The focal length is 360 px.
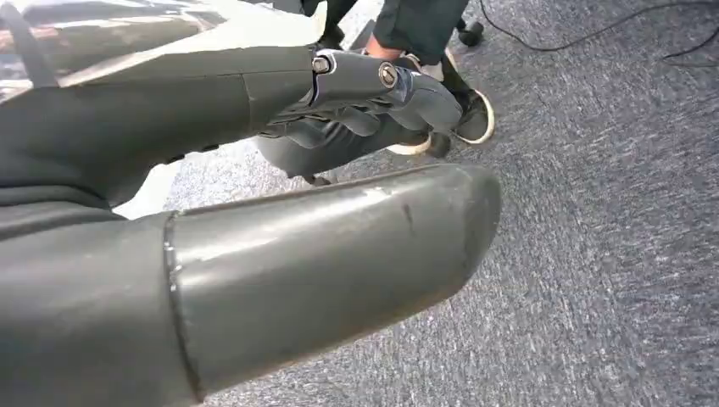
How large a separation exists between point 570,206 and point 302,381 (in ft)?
1.985

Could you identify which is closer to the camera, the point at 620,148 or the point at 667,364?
the point at 667,364

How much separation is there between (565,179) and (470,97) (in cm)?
25.2

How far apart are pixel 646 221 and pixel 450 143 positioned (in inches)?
15.02

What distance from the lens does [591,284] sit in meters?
0.534

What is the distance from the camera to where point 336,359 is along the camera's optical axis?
2.338 ft

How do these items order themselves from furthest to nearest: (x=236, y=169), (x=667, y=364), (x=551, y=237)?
(x=236, y=169) → (x=551, y=237) → (x=667, y=364)

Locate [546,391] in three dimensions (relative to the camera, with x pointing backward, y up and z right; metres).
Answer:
(-0.507, -0.262, 0.255)

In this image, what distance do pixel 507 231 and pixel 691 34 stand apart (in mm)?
462

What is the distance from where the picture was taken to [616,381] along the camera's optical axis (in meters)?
0.471

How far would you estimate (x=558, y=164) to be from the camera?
2.105ft

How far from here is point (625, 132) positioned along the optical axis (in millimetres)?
603

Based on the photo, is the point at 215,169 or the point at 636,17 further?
the point at 215,169

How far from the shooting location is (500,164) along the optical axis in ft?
2.311

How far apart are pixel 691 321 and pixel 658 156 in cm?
25.1

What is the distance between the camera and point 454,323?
62.0 cm

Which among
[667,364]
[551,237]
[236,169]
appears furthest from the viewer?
[236,169]

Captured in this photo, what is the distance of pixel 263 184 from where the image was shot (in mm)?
1088

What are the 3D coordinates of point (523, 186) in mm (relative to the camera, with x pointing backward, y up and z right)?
(-660, 34, 287)

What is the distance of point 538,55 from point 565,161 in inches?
10.94

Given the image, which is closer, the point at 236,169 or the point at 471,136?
the point at 471,136

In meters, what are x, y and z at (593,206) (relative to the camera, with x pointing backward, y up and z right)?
(-0.579, -0.002, 0.366)

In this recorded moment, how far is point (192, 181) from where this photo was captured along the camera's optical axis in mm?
1321
